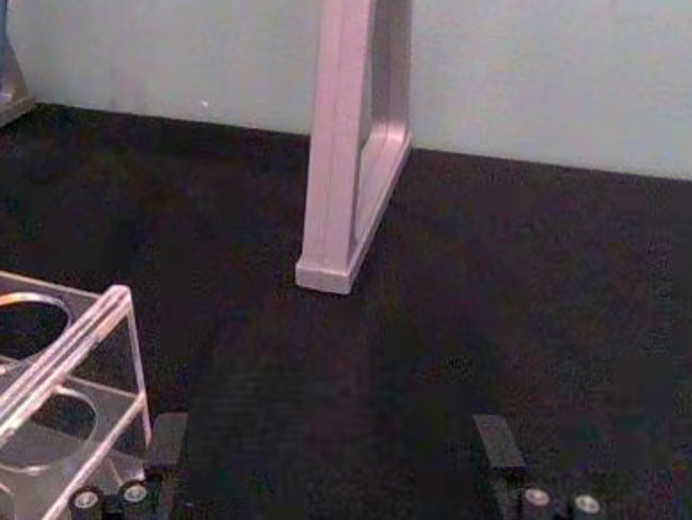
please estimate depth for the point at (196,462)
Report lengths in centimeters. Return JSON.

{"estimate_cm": 23.5}

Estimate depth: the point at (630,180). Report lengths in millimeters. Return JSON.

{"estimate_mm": 430}

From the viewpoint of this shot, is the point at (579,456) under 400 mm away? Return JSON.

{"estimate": true}

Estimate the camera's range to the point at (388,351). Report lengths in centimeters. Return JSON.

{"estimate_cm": 28.7}

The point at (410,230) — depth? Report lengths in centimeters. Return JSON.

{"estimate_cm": 37.0}

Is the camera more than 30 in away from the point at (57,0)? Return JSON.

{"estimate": false}

